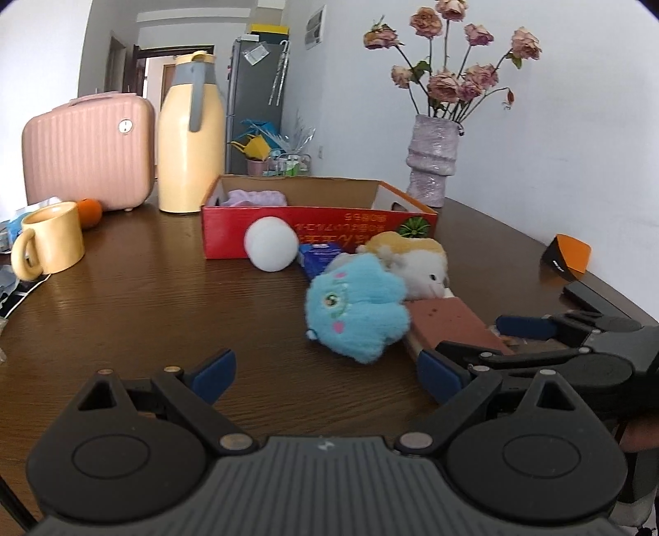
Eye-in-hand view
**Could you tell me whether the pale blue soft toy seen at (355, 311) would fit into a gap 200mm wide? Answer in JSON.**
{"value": true}

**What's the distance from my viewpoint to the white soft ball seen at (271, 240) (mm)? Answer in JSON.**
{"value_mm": 345}

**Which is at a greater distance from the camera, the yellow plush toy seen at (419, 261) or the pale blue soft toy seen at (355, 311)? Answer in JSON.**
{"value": "yellow plush toy"}

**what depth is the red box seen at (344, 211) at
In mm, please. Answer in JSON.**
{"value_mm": 392}

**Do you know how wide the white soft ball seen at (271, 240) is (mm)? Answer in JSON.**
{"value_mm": 60}

